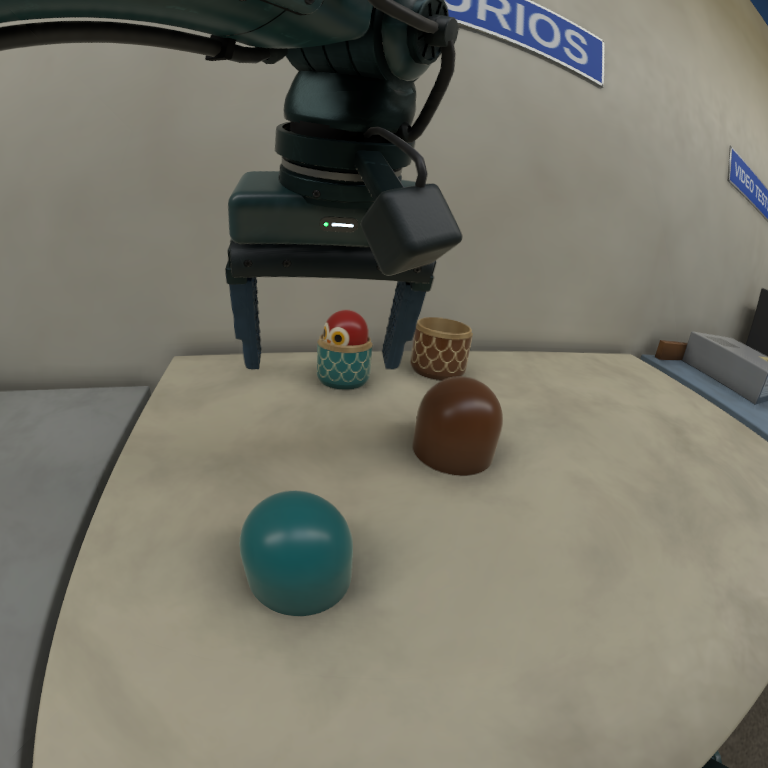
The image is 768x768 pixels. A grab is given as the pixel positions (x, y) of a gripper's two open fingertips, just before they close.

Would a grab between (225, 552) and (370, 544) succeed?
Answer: Yes

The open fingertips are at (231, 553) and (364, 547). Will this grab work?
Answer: Yes

